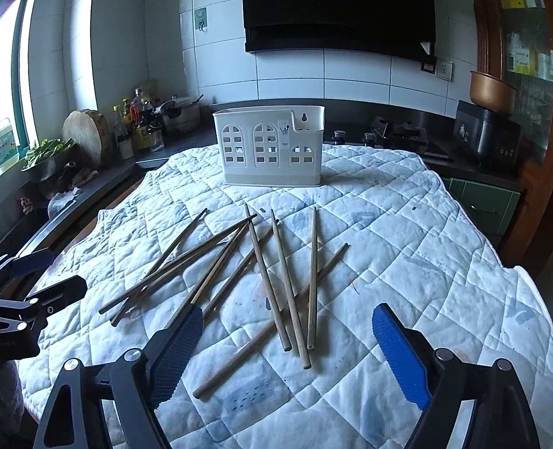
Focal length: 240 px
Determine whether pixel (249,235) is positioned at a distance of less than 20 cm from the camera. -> no
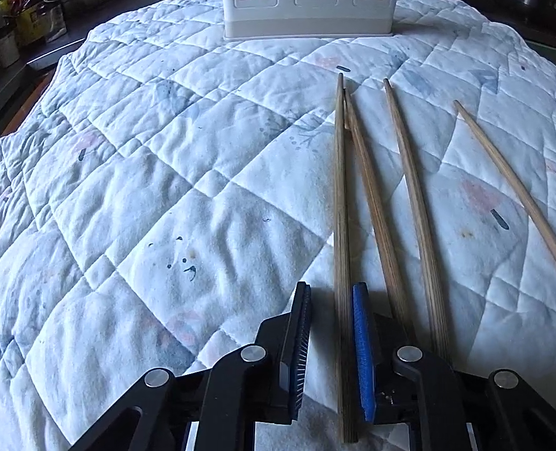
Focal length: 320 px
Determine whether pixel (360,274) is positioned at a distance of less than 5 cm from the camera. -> no
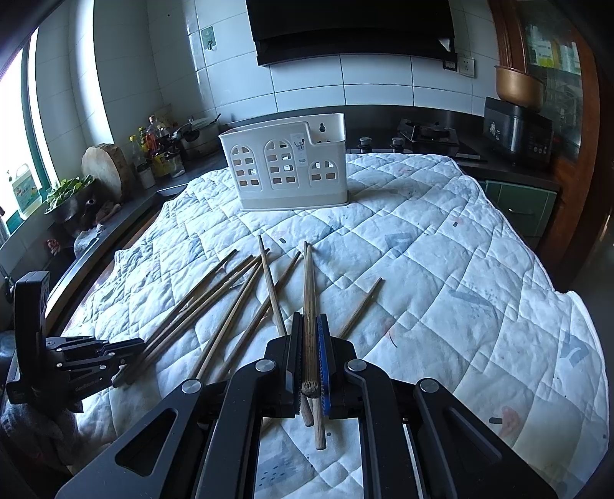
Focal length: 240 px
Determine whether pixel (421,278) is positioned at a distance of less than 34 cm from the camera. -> yes
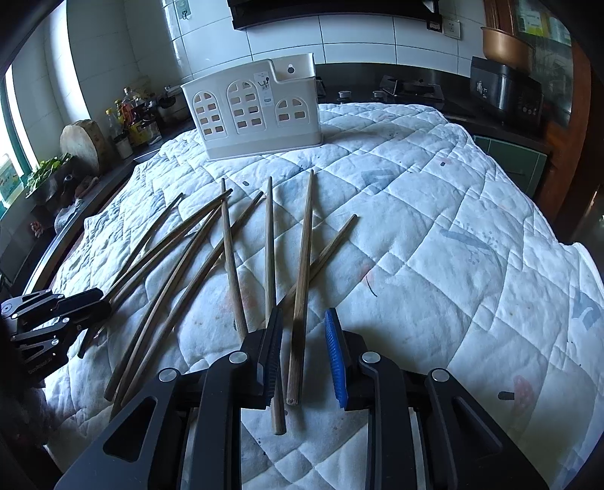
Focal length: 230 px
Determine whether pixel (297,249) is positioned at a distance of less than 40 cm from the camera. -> yes
